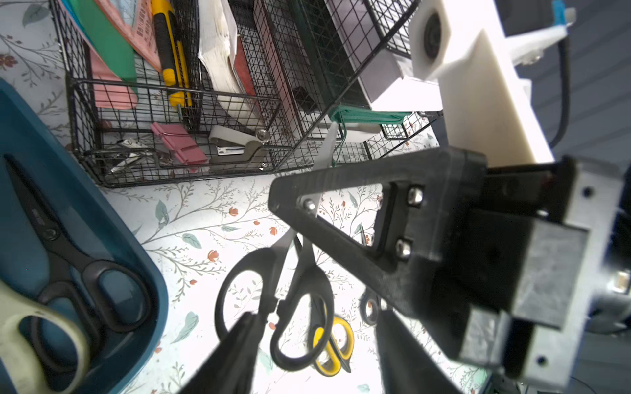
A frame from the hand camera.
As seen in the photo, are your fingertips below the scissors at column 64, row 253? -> yes
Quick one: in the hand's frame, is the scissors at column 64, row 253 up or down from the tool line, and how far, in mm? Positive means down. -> 33
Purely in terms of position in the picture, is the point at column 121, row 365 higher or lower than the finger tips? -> lower
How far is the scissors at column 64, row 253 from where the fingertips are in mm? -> 223
